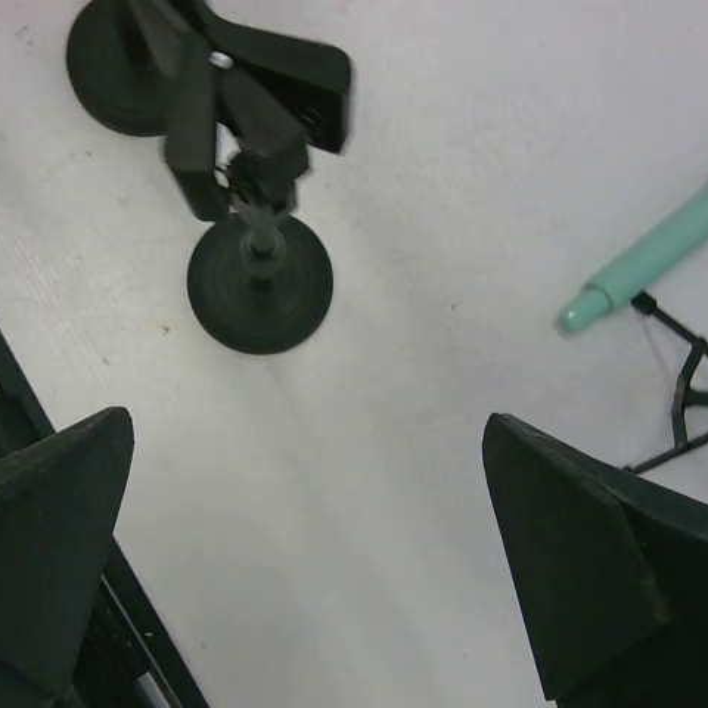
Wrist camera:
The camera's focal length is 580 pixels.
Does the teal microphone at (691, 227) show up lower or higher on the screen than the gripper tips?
higher

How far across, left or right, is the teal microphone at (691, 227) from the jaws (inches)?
right 11.5 inches

